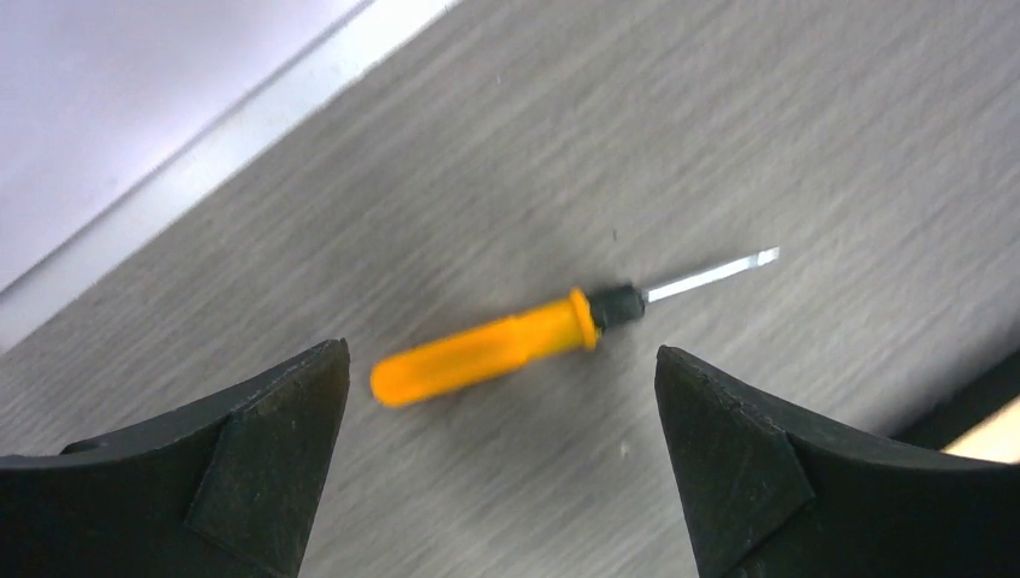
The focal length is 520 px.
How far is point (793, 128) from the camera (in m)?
0.17
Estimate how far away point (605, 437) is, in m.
0.17
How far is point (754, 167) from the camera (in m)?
0.17
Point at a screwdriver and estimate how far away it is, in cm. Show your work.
Location: (505, 341)
Edges: (371, 384), (776, 258)
Span in pixels = √((776 − 371)² + (384 − 258)²) = 424 px
Physical span ≈ 13.7 cm
Distance from the camera = focal length × physical span ÷ span in pixels = 520 × 13.7 ÷ 424 = 16.8 cm
